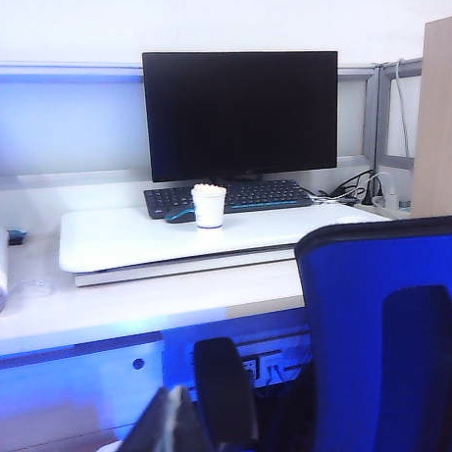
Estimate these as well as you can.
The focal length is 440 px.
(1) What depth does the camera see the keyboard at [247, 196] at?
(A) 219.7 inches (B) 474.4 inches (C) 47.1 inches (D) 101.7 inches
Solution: C
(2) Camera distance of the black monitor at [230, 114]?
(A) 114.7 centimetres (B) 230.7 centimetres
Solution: A
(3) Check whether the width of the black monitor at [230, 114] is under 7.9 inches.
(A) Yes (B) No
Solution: B
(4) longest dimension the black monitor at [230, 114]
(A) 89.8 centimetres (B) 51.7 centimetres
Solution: B
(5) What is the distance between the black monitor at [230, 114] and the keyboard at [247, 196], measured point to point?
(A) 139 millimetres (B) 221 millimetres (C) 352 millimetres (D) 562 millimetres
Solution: B
